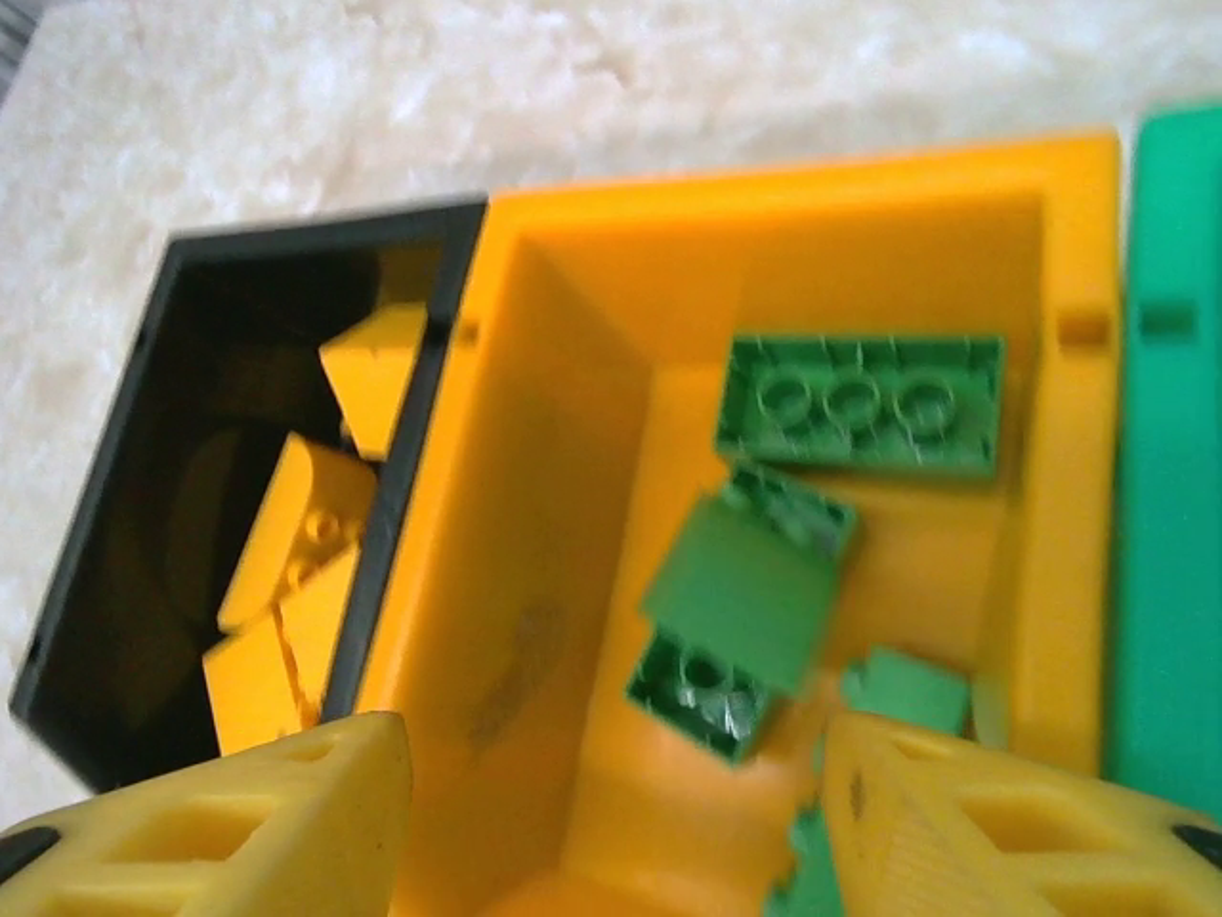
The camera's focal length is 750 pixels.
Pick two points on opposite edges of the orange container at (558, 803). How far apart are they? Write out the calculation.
Real span ~ 12.0 cm
Opposite edges: (406, 528), (1109, 524)
Span in pixels = sqrt((1109 - 406)**2 + (528 - 524)**2) = 703 px
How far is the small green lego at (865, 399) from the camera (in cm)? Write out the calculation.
Real span ~ 6.2 cm
Opposite edges: (725, 391), (999, 407)
Span in pixels = sqrt((999 - 725)**2 + (407 - 391)**2) = 274 px
Depth = focal length * real span / span in pixels = 750 * 6.2 / 274 = 17.0 cm
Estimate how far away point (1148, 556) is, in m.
0.096
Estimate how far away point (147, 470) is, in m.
0.221
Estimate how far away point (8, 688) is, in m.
0.334
